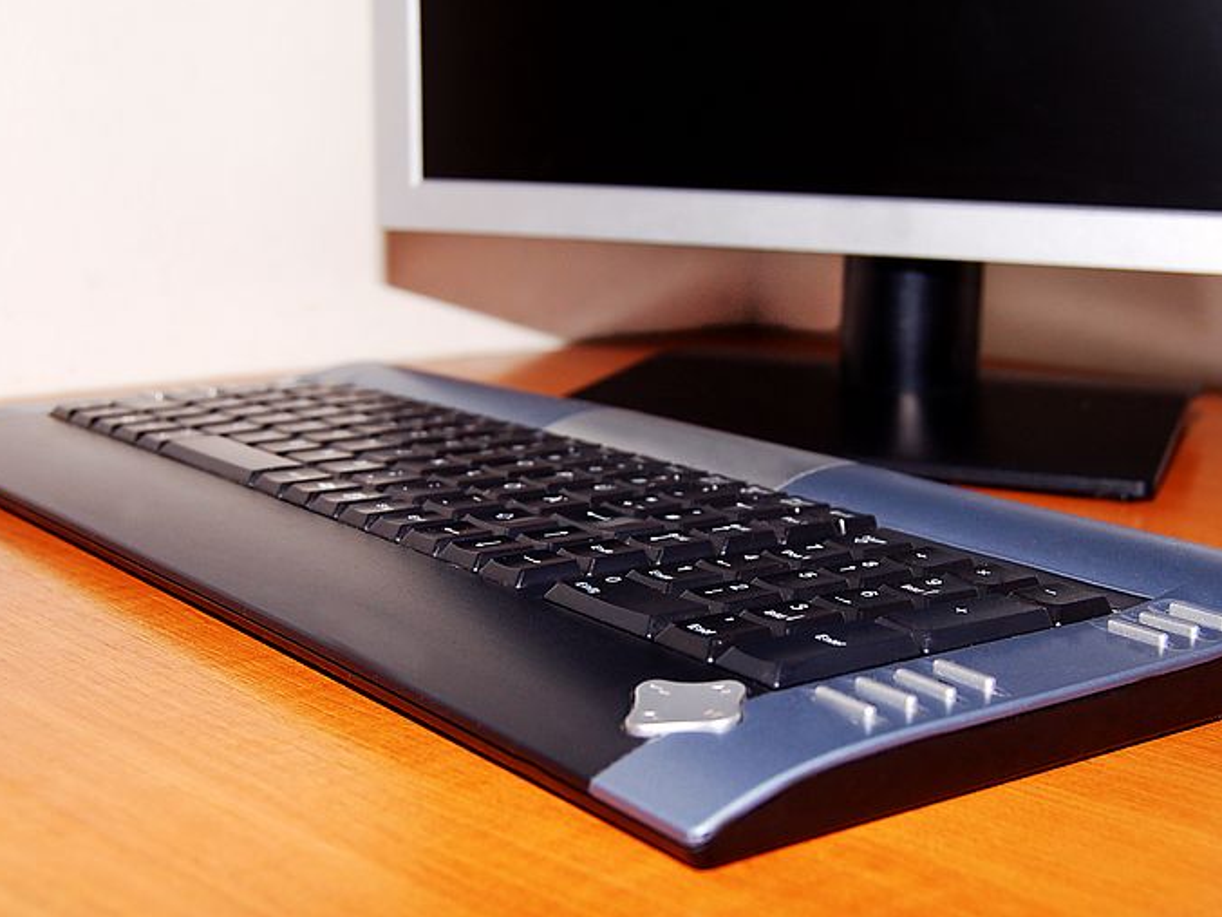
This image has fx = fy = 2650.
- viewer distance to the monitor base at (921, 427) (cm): 102.2
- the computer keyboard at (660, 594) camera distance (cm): 68.5
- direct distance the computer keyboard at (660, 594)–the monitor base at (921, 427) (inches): 14.1
